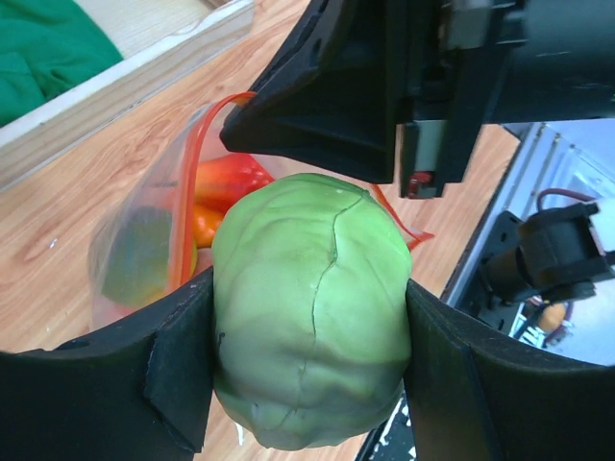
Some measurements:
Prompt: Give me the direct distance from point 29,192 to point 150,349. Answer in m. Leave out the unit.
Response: 0.382

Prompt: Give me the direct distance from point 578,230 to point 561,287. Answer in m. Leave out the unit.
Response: 0.056

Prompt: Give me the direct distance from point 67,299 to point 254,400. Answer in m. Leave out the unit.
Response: 0.311

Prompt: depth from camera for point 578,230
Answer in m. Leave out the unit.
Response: 0.336

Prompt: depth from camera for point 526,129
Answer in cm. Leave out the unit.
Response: 59.6

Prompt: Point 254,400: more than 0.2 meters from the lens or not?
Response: No

